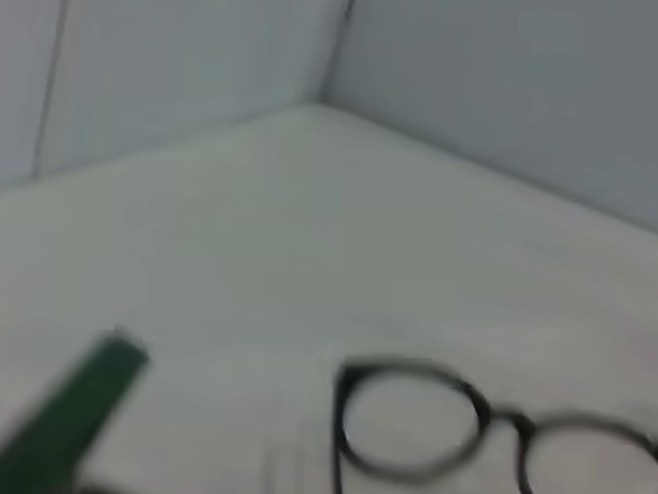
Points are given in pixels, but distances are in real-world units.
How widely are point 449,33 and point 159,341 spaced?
18.66 inches

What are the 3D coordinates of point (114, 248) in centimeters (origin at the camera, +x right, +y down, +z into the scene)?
(-11.5, 0.1, 58.2)

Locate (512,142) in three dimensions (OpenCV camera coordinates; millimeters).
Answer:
(145, -84, 898)

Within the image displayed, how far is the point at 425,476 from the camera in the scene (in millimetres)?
471

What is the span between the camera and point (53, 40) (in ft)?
1.884

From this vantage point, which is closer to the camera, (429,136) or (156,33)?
(156,33)

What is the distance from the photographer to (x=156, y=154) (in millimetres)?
724

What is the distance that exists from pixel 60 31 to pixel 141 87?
0.105m

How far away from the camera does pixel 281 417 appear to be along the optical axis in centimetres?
48.0

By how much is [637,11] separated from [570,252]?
0.193 metres

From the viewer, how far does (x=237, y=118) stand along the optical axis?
82.8 centimetres

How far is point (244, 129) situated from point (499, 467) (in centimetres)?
40.4

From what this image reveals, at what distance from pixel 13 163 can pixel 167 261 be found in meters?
0.102

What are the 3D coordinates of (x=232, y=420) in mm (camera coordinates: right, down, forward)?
(-41, 74, 466)

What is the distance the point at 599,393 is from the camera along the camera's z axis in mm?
591

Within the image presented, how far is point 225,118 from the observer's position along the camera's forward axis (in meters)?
0.808

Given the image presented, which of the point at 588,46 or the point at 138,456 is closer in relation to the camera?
the point at 138,456

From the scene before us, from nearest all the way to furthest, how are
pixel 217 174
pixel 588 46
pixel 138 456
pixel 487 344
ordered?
pixel 138 456 < pixel 487 344 < pixel 217 174 < pixel 588 46

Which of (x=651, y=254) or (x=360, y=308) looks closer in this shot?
(x=360, y=308)

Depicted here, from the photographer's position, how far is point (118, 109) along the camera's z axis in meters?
0.664

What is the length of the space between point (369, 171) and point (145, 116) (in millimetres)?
192

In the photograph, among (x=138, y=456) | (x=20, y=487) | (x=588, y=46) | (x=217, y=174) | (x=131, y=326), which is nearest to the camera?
(x=20, y=487)

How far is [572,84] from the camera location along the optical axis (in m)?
0.867
